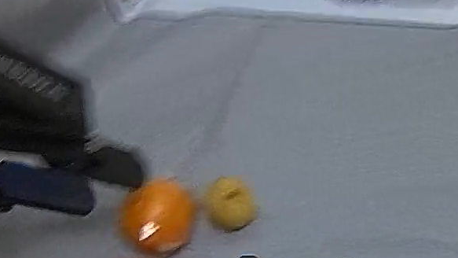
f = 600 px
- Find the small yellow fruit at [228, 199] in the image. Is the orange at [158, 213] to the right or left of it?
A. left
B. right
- A
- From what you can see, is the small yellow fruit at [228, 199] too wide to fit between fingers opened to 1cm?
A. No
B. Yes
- B
